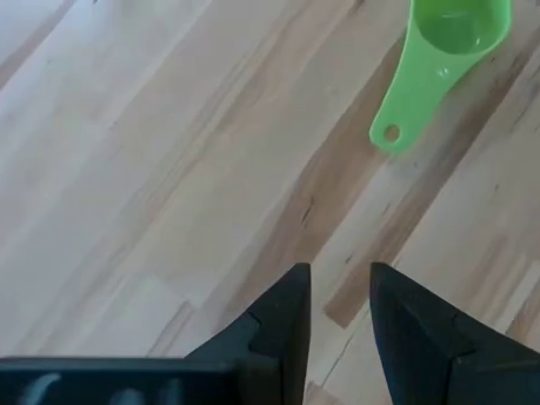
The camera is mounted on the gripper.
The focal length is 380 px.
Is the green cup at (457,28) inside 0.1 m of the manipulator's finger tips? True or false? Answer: false
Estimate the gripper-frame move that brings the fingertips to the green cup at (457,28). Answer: right 0.098 m, then up 0.089 m, then forward 0.214 m
